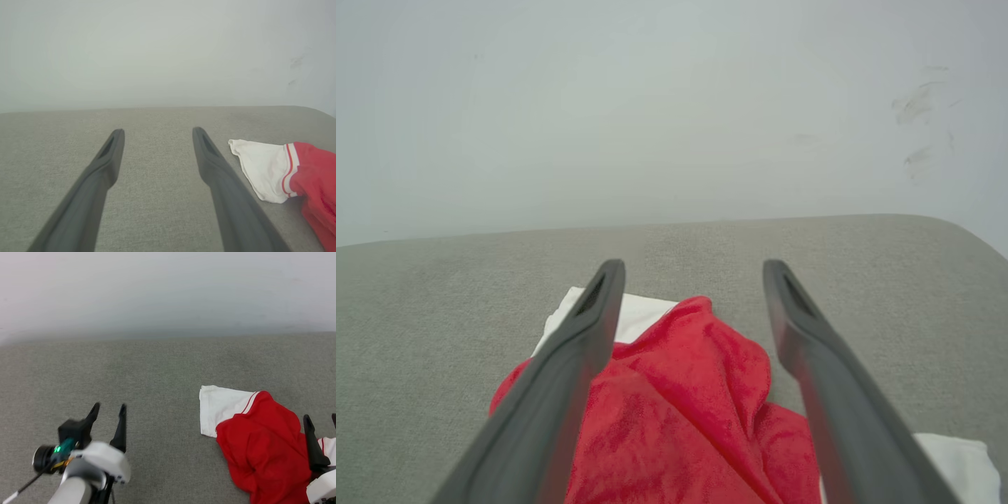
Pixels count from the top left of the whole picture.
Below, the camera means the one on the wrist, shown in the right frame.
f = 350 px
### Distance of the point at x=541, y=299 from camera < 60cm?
Yes.

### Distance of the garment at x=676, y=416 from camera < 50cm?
Yes.

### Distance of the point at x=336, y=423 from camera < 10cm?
No.

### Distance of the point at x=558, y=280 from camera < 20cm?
No.

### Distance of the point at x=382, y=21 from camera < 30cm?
No.

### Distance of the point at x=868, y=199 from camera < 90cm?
Yes.

